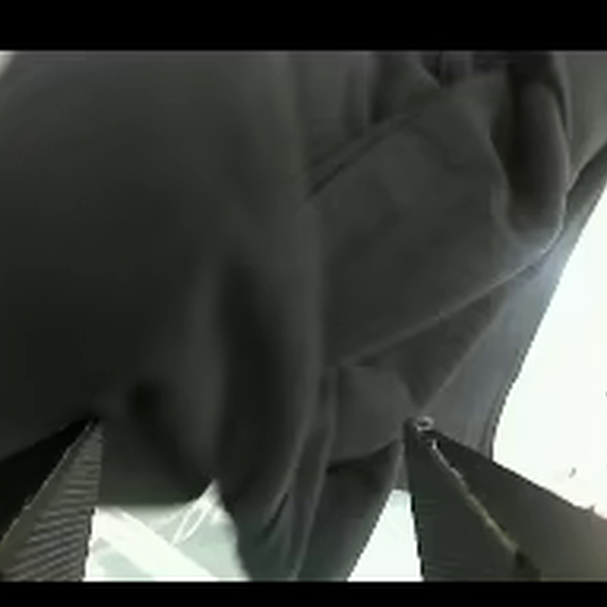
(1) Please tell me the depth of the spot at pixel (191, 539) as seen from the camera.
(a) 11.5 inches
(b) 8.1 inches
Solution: (a)
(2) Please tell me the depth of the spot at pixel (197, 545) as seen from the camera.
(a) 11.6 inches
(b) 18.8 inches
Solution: (a)
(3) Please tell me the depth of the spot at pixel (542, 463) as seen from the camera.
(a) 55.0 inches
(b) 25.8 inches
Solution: (b)
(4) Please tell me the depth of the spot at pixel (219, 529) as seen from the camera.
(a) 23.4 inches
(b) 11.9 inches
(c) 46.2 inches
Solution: (b)
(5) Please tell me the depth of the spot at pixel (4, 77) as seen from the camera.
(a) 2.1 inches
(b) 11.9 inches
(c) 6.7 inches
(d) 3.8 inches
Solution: (c)
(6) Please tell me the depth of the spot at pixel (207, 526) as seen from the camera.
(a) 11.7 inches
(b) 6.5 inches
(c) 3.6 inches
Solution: (a)
